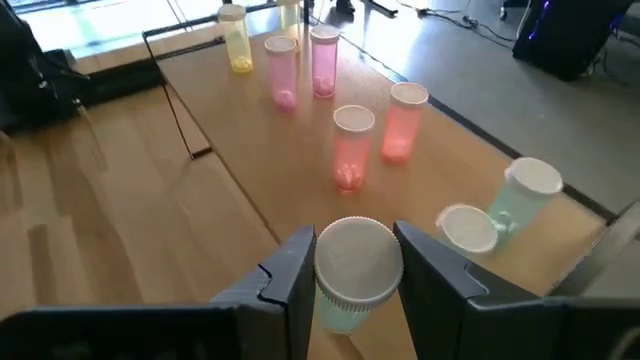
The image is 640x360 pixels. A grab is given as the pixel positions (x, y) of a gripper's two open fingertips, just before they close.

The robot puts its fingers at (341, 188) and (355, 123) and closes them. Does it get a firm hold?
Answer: Yes

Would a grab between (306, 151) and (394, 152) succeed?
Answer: Yes

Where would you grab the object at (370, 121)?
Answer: [[317, 149], [384, 157]]

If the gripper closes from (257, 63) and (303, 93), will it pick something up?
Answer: Yes

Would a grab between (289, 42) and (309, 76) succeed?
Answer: No

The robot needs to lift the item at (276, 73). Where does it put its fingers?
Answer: [[256, 77], [309, 75]]

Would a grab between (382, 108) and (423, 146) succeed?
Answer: Yes

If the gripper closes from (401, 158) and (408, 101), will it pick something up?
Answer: Yes

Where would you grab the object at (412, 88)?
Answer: [[370, 119], [432, 133]]

